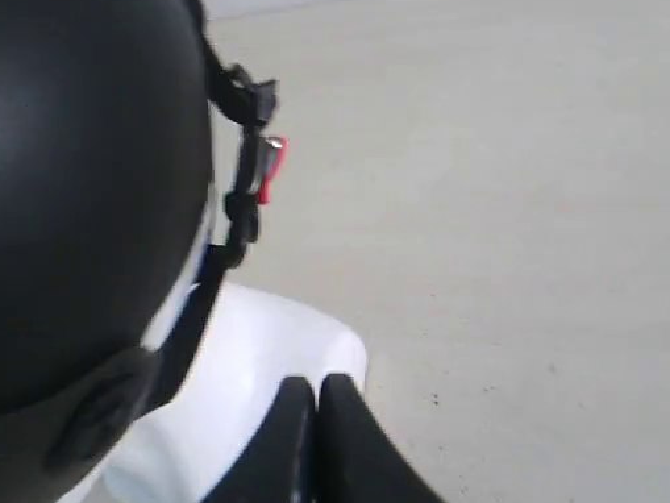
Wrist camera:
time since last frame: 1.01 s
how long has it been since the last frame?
1.01 s
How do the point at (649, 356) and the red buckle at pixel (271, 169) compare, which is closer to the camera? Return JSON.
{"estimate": "red buckle at pixel (271, 169)"}
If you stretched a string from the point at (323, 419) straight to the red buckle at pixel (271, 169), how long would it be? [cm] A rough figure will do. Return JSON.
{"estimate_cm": 18}
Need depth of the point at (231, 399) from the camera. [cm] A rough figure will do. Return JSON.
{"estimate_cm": 36}
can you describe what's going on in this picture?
a big dark rounded object with a black strap along its edge fills the left side, with a smooth white object below it. they're over a pale, plain surface with a few dark specks, and black gripper fingers poke in at the bottom. the view is a bit blurry.
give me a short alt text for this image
a blurry wrist-camera view of a large dark rounded object with a strap, above a pale surface.
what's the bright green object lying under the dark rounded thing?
the object under it is white, not green.
